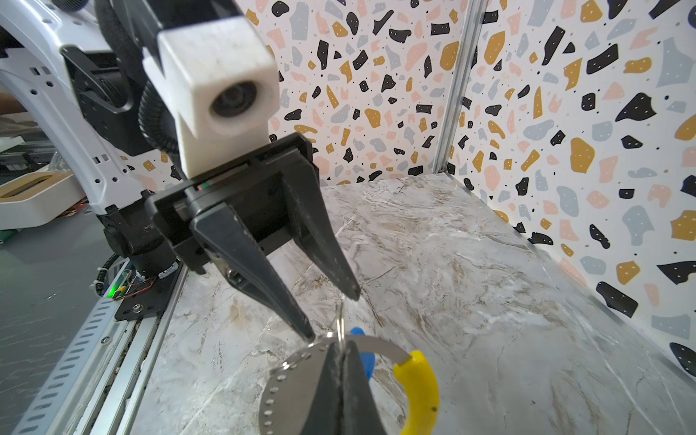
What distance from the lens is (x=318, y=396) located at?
0.221 feet

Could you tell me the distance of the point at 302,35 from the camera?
60.2 centimetres

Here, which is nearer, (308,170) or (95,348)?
(308,170)

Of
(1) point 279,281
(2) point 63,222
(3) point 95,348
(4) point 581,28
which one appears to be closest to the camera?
(1) point 279,281

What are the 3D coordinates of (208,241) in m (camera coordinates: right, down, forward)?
(-0.069, 0.013, 0.125)

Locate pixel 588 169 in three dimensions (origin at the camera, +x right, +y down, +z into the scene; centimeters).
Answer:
(45.0, -7.8, 44.5)

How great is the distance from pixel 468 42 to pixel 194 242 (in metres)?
0.80

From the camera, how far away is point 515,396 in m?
0.31

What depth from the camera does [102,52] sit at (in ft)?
0.69

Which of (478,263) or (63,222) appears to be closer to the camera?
(478,263)

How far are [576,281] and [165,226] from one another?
0.65 metres

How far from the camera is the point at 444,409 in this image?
303mm

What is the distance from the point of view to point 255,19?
1.881ft

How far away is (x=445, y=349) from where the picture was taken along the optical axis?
0.36m

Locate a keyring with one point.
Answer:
(380,345)

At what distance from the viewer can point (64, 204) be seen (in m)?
0.60

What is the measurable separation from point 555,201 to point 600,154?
10.9cm

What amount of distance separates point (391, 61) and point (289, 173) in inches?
25.88
